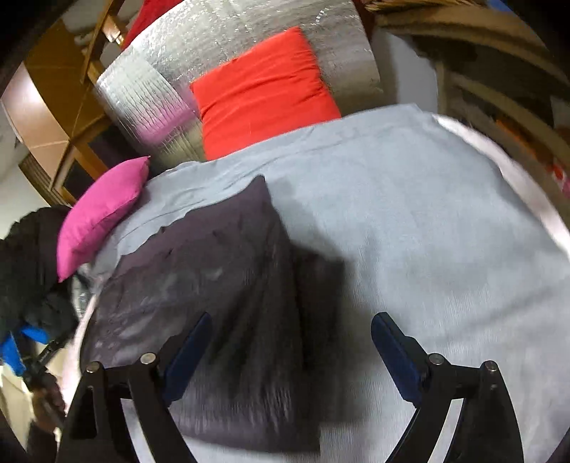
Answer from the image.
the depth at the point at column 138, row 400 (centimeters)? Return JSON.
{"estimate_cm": 4.5}

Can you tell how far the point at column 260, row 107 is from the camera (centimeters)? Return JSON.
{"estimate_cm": 47.9}

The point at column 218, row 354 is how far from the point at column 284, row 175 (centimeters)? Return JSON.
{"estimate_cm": 28.8}

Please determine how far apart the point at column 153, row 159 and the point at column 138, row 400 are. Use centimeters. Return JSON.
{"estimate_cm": 106.6}

